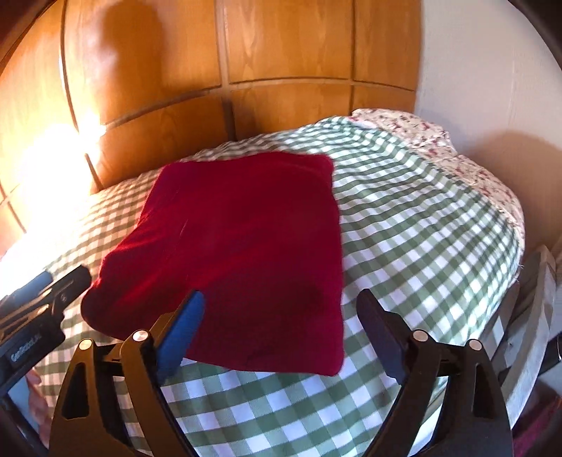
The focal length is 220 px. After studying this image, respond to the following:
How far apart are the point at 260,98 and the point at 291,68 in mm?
122

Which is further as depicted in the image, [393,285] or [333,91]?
[333,91]

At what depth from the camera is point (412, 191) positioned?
31.6 cm

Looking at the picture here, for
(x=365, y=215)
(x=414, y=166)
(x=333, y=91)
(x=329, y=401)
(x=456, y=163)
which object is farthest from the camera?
(x=333, y=91)

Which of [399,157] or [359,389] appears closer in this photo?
[359,389]

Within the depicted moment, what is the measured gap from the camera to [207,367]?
140 mm

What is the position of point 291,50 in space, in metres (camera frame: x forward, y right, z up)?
(0.401, 0.026, 0.475)

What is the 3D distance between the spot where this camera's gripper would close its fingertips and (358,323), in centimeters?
8.2

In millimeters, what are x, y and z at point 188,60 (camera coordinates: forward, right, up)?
(334, -206, 395)

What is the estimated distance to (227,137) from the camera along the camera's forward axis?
515 millimetres

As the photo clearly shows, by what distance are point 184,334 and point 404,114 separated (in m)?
0.807

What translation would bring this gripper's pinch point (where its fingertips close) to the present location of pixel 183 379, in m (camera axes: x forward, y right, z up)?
(0.001, -0.076, -0.073)

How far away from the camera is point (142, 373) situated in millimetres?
49

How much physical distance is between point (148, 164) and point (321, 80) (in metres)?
0.525

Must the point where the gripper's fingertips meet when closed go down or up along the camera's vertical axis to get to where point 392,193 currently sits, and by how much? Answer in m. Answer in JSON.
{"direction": "up", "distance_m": 0.108}

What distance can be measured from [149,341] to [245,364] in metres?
0.065

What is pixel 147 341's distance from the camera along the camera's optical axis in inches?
2.56

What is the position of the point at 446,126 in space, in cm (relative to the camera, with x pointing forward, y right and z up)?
(61.6, 68.3, 46.2)

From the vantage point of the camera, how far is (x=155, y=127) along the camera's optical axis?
41.1cm

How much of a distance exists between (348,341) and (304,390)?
0.175 ft

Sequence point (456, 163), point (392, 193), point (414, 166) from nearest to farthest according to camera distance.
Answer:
point (392, 193), point (414, 166), point (456, 163)

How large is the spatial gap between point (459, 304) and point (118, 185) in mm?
601

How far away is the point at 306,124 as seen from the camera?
1.916 ft

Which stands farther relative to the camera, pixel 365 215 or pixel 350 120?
pixel 350 120

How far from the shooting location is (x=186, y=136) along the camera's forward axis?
1.525 feet

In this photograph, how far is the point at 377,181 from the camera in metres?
0.340

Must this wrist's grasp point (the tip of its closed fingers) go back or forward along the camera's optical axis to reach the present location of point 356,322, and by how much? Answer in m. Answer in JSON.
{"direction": "forward", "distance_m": 0.038}
